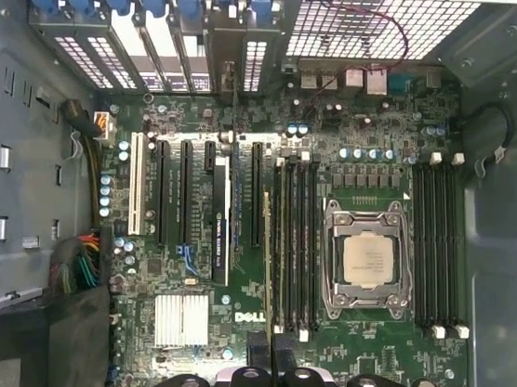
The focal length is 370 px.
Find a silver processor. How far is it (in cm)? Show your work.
Location: (366, 258)
Opposite edges: (368, 231), (368, 287)
Apparent size = 287 - 231 = 56 px
Real size: about 4.8 cm
Distance = focal length * real size / apparent size = 370 * 4.8 / 56 = 31.7 cm
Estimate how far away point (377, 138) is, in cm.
32.9
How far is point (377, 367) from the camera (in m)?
0.32
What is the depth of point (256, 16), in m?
0.22
